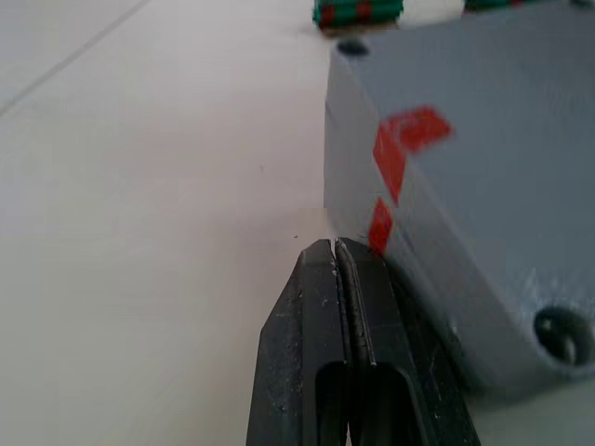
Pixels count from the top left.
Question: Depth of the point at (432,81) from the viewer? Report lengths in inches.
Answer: 2.8

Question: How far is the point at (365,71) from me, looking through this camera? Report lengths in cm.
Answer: 7.2

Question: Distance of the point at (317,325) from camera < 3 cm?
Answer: no

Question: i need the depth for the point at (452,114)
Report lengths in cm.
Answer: 6.6

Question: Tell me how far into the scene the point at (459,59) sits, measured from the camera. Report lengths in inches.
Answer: 2.9

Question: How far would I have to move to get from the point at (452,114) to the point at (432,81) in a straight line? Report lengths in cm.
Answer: 0.9

